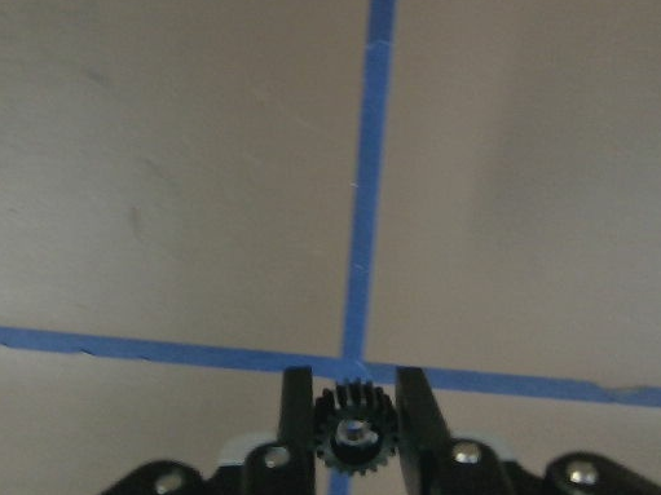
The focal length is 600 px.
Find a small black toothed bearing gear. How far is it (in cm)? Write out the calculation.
Position in the image: (356, 421)
Endpoints: (316, 429), (396, 426)
Apparent size = sqrt((396 - 316)**2 + (429 - 426)**2) = 80 px
Physical size ~ 1.8 cm
Depth = focal length * physical size / apparent size = 600 * 1.8 / 80 = 13.5 cm
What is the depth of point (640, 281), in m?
0.25
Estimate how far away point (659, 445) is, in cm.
27.0
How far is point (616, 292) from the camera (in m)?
0.25
